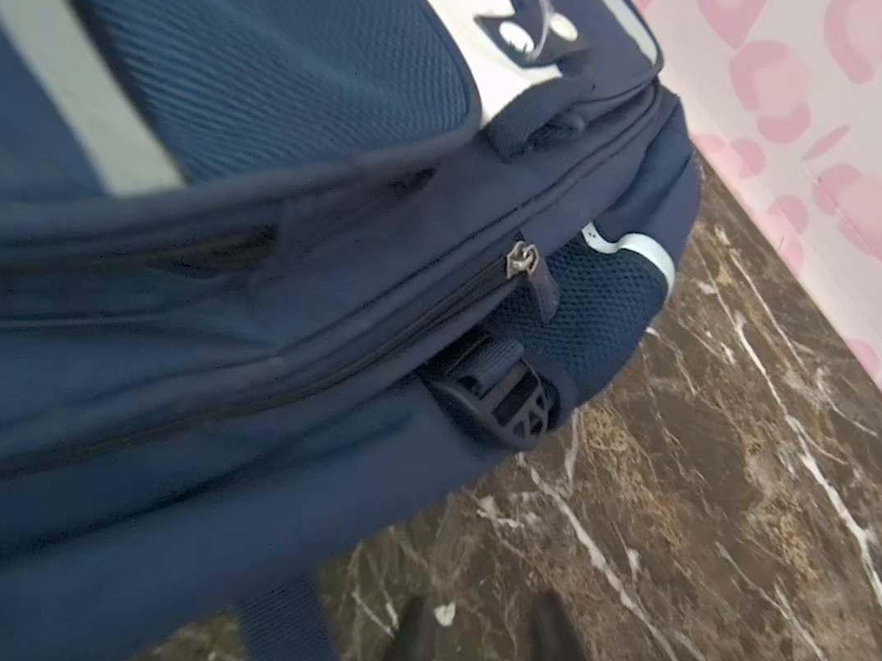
If you extend the line from the navy strap near (285, 635) through the black buckle near (498, 410) beyond the black buckle near (498, 410), does it keep heading right or left horizontally? Right
From the camera's view, which side of the navy strap near (285, 635), right or left, is nearer to the gripper? Right
With a gradient filter shading the upper part of the frame, which of the navy strap near (285, 635) or the black buckle near (498, 410) receives heavier shading? The black buckle
After a quarter turn clockwise of the image, which of the navy strap near (285, 635) or the black buckle near (498, 410) lies closer to the left edge? The navy strap
